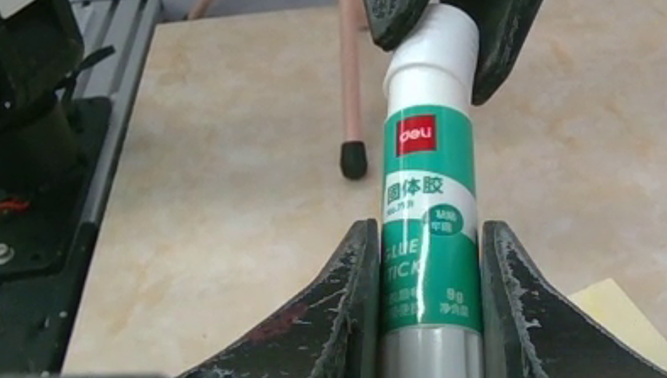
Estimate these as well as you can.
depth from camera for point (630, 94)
58.2 centimeters
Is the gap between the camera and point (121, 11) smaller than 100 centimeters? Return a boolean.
true
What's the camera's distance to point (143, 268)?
50.1 centimeters
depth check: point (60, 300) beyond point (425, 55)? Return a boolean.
true
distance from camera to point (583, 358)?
8.0 centimeters
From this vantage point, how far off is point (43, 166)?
54.5 centimeters
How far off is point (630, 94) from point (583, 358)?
55.7 centimeters
